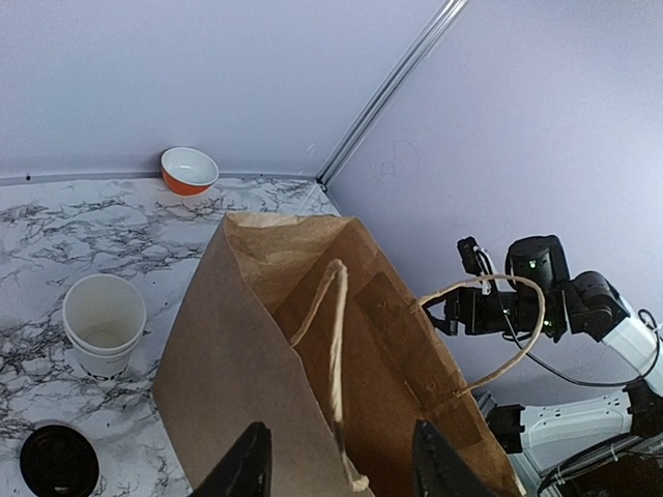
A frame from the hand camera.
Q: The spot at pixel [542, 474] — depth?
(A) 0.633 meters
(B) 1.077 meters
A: A
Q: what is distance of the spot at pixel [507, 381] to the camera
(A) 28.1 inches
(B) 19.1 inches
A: A
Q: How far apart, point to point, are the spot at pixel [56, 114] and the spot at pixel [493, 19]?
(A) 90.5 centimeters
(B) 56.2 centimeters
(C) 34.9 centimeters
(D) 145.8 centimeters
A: A
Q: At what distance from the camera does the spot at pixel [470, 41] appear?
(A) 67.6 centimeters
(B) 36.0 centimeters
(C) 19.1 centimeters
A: A
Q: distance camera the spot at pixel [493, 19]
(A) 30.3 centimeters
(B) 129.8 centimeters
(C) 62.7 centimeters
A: C
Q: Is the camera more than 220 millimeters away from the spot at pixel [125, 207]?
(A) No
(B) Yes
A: B
